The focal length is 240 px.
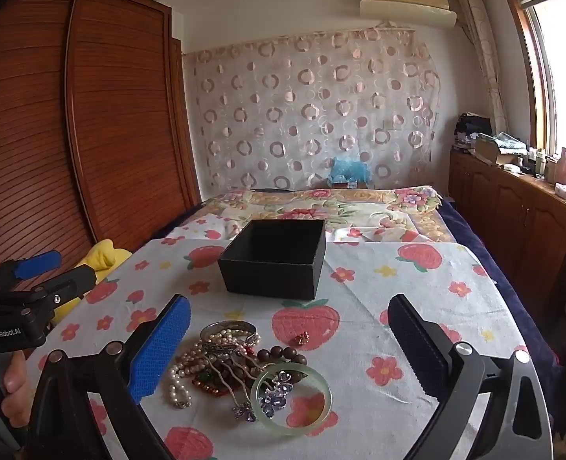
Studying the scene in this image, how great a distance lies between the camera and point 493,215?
1166 mm

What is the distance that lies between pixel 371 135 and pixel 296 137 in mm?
664

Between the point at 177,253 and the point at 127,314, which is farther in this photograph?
the point at 177,253

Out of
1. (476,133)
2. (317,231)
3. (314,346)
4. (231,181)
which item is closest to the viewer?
(314,346)

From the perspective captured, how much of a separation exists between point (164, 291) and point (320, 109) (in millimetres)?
1990

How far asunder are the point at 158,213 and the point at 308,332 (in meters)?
1.179

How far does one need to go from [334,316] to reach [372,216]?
97.5 centimetres

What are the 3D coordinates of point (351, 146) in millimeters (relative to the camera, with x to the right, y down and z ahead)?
(605, -738, 2004)

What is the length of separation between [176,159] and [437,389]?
59.25 inches

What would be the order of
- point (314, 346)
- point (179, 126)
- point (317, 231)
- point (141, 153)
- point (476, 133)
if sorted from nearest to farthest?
point (314, 346), point (317, 231), point (141, 153), point (179, 126), point (476, 133)

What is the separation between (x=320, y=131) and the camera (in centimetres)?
198.7

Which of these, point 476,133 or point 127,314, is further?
point 476,133

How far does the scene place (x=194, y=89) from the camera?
1.991 metres

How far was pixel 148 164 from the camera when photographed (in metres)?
1.087

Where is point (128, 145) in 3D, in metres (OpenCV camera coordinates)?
(-0.735, -0.398, 0.931)

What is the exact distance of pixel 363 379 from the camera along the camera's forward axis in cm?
18.9

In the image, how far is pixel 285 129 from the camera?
2.030 metres

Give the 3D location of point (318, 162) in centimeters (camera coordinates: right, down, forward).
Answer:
(31.5, -60.7, 211.1)

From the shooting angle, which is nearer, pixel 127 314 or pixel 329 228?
pixel 127 314

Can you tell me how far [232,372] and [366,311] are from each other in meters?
0.168

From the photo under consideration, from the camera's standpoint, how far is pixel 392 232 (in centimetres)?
85.6

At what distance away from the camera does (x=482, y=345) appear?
6.96 inches

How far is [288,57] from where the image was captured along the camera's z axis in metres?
1.727
